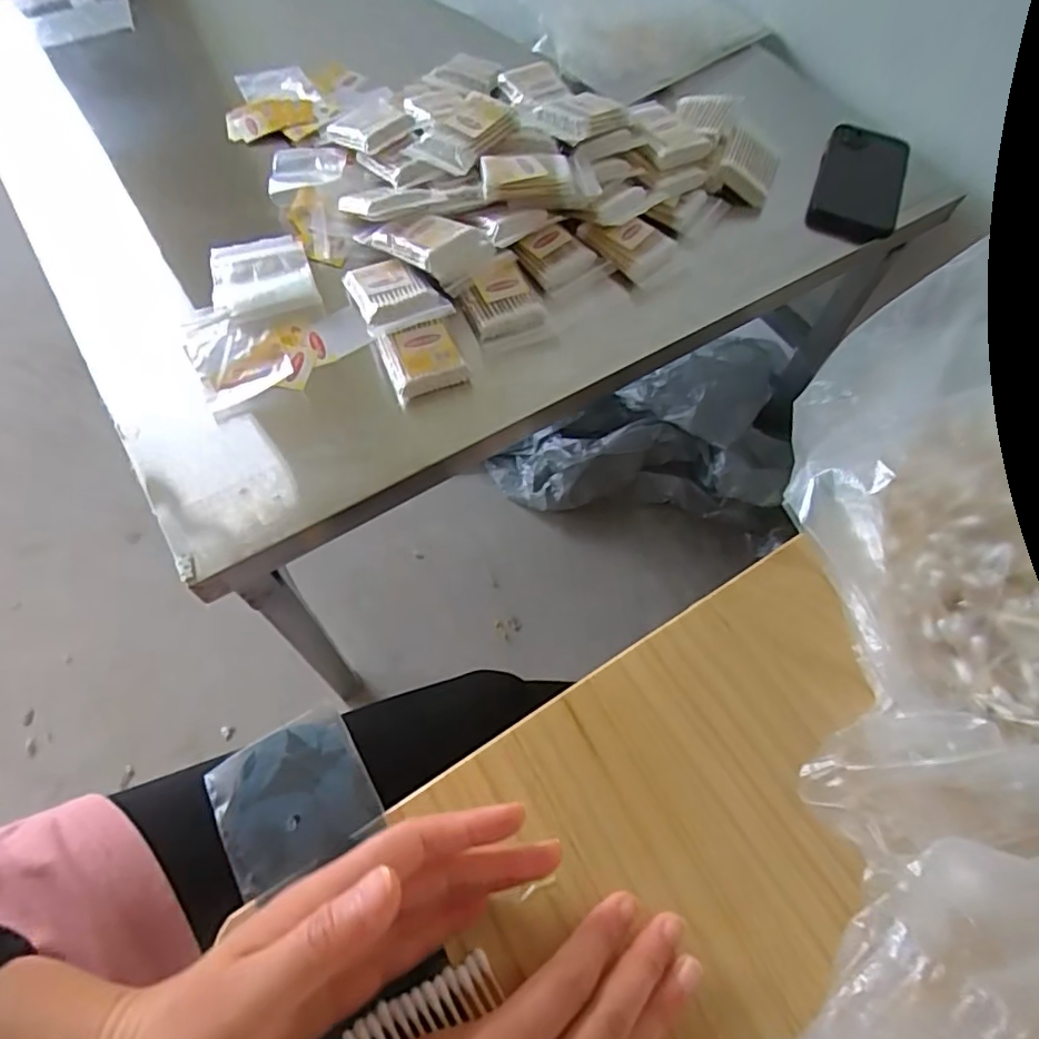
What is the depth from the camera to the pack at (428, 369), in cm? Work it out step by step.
Opposite edges: (386, 374), (457, 346)
Real span parallel to the image plane ≈ 5.8 cm
Span in pixels = sqrt((457 - 386)^2 + (374 - 346)^2) = 76 px
Focal length ≈ 640 px
Distance from the camera = focal length * real span / span in pixels = 640 * 5.8 / 76 = 48.8 cm
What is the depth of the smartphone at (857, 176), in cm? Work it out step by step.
Opposite edges: (876, 131), (844, 240)
Real span parallel to the image plane ≈ 11.2 cm
Span in pixels = sqrt((876 - 844)^2 + (240 - 131)^2) = 114 px
Distance from the camera = focal length * real span / span in pixels = 640 * 11.2 / 114 = 62.9 cm
